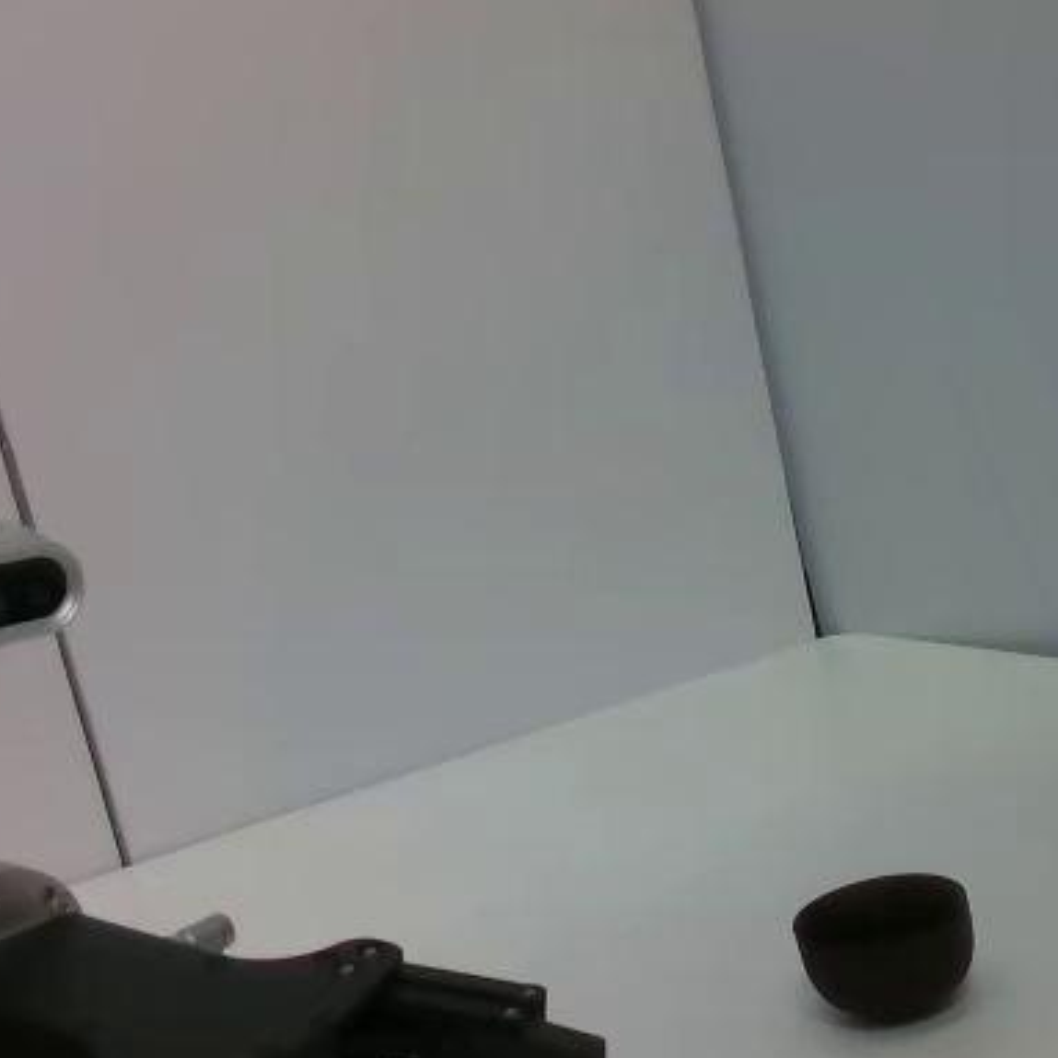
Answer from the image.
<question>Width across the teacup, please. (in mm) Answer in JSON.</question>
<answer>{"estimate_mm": 49}</answer>
